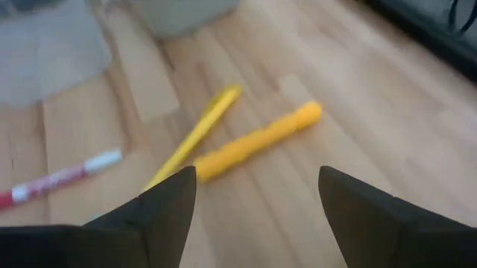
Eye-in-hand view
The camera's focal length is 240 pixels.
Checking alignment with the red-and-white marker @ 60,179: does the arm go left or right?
left
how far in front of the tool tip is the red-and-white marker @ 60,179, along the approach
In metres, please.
about 0.084 m
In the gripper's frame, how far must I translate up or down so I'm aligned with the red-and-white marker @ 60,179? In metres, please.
0.052 m down
